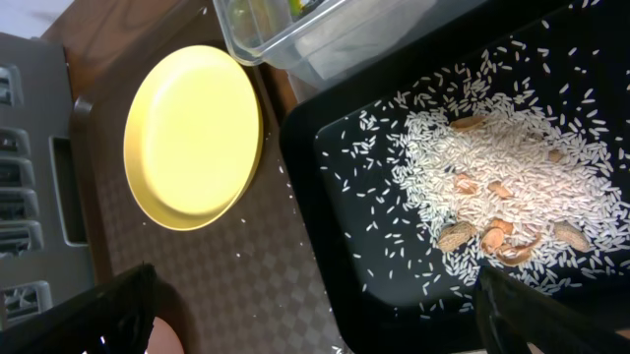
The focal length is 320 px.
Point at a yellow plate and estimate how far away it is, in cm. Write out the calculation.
Location: (193, 131)
Edge pixels: (192, 46), (192, 228)
Size in the image = 228 - 46 = 182 px
Real size ≈ 18.1 cm
Distance = focal length × real size / size in the image = 320 × 18.1 / 182 = 31.8 cm
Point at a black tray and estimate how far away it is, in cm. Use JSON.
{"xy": [384, 327], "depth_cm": 23.8}
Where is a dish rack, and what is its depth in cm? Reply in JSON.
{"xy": [46, 275], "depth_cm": 34.9}
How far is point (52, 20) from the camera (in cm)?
48.5
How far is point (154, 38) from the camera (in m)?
0.368
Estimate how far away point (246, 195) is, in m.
0.301
